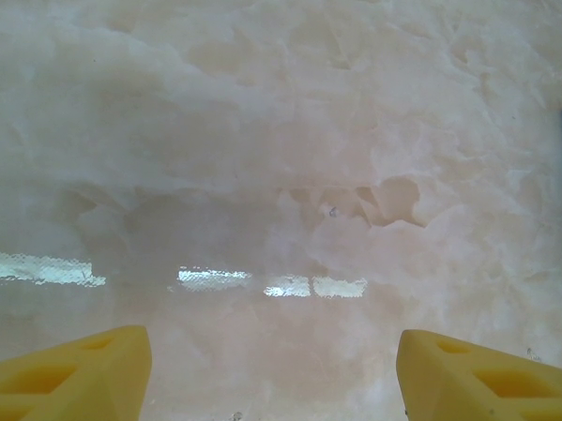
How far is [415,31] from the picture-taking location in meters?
0.21

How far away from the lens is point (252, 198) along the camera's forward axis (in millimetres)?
169

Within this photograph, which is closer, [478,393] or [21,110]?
[478,393]

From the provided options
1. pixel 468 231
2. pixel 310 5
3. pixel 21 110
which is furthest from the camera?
pixel 468 231

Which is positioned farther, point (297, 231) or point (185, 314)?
point (297, 231)

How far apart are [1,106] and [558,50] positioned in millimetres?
334

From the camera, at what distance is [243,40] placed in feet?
0.58

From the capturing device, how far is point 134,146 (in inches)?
6.06

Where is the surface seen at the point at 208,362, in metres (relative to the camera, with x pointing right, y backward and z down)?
(-0.030, -0.154, 0.064)

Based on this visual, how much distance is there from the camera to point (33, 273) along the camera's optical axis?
0.14 meters

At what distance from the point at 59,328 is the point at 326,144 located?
0.462 ft

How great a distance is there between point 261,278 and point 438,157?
0.12 metres

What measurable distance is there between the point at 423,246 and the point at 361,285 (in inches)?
1.72

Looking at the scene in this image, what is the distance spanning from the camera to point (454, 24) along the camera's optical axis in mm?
227

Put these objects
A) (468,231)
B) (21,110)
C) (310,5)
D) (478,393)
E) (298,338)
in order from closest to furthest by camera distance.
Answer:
(478,393), (21,110), (298,338), (310,5), (468,231)

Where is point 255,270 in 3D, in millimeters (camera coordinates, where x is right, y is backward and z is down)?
(-11, -166, 27)

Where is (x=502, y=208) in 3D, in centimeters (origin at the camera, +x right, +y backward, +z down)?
(13.3, -22.3, -0.1)

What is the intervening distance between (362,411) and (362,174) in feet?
0.38

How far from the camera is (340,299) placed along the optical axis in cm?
17.8

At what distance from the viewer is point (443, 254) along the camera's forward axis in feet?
0.67

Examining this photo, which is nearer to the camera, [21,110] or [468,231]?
[21,110]

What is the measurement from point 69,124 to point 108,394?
0.379ft

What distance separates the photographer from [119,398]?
7.6 cm
